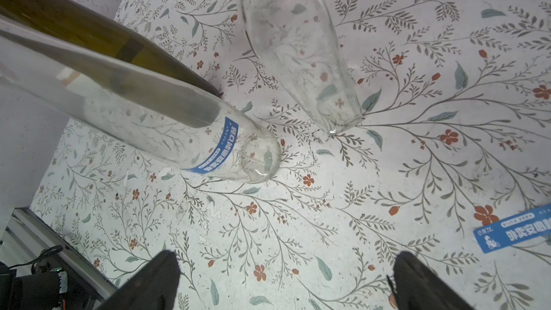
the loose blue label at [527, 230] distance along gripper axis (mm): 94
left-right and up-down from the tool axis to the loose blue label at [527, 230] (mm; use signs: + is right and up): (217, -83)
